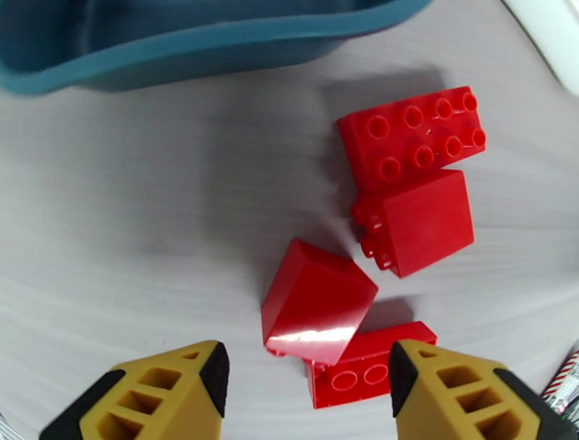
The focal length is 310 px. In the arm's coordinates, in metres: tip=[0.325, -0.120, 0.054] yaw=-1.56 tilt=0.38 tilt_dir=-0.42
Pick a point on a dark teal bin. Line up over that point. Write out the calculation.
Dark teal bin: pixel (181, 51)
Where the gripper would land: (298, 341)
Gap right in the picture ≈ -0.031 m
Gap up in the picture ≈ 0.085 m
Picture right, in the arm's axes = (cos(yaw), sin(yaw)) = (cos(-1.56), sin(-1.56)) = (0.011, -1.000)
Picture up, in the arm's axes = (-sin(yaw), cos(yaw)) = (1.000, 0.011)
Move = gap right × picture right + gap up × picture up = -0.031 × (0.011, -1.000) + 0.085 × (1.000, 0.011) = (0.085, 0.032) m
New position = tip + move = (0.325, -0.120) + (0.085, 0.032) = (0.410, -0.088) m
Length of the move = √(0.085² + 0.032²) = 0.091 m
Lined up to begin with (within 0.02 m)? 0.091 ≥ 0.02, so no
